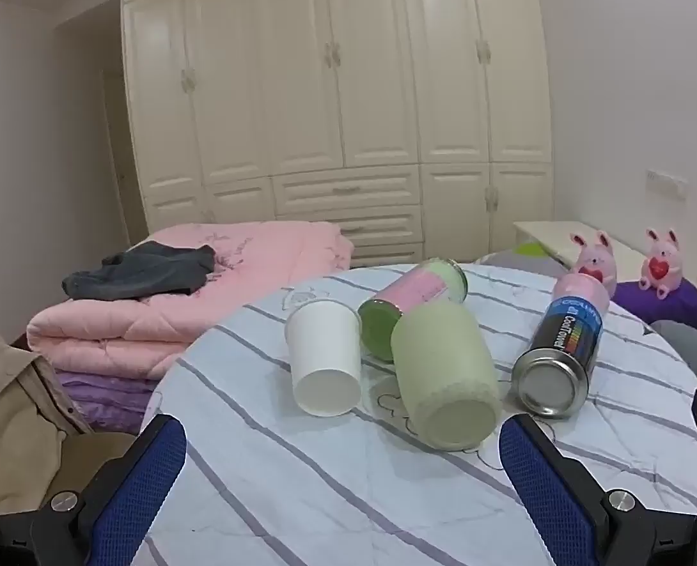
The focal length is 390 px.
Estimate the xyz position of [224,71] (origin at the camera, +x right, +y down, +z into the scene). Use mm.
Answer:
(-648, -1132, 1807)

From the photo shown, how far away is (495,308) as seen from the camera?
0.447 metres

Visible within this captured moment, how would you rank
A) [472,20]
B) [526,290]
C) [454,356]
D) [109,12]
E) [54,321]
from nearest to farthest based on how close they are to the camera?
[454,356]
[526,290]
[54,321]
[472,20]
[109,12]

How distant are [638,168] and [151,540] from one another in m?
1.758

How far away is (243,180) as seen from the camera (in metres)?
2.030

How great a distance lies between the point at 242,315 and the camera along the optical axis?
0.489 meters

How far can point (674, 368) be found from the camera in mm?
287

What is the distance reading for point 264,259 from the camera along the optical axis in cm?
121.8

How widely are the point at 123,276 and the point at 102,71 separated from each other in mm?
3179

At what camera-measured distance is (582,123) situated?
61.59 inches

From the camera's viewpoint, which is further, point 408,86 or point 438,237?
point 438,237

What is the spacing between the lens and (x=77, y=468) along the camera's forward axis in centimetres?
57.1

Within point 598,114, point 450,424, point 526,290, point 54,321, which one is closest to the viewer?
point 450,424

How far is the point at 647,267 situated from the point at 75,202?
3572 mm

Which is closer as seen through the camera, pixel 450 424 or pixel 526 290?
pixel 450 424

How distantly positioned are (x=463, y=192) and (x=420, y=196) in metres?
0.243

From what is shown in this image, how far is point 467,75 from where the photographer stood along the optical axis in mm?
1805

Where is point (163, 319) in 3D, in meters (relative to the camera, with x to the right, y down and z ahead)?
(-0.455, 0.086, 0.892)

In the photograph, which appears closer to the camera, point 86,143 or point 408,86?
point 408,86

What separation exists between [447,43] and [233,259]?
5.114ft

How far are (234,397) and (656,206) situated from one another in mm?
1556

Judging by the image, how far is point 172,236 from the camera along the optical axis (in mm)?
1520

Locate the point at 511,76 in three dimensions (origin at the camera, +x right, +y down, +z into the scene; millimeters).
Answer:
(878, -1126, 1790)
